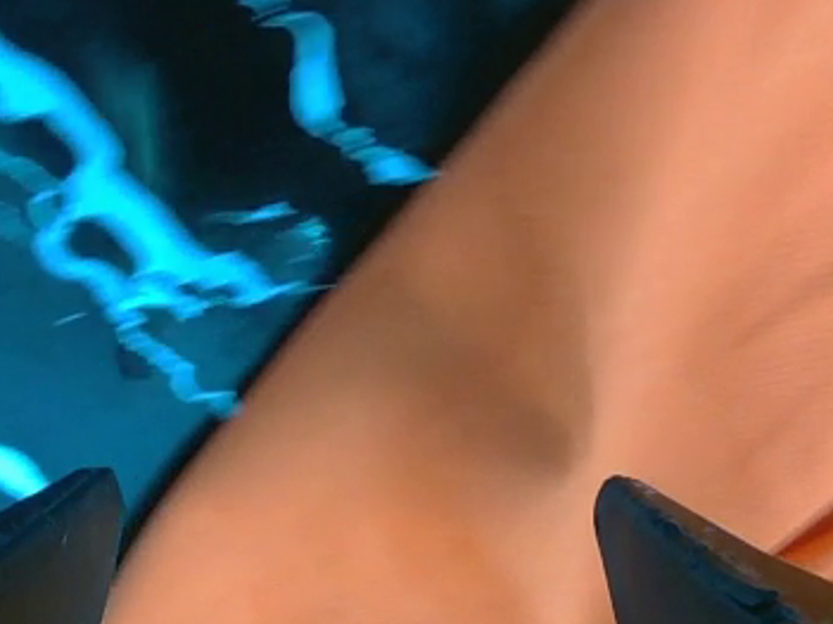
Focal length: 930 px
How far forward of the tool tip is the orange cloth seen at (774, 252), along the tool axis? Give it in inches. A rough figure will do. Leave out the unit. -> 1
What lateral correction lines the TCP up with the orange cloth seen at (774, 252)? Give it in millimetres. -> right 64
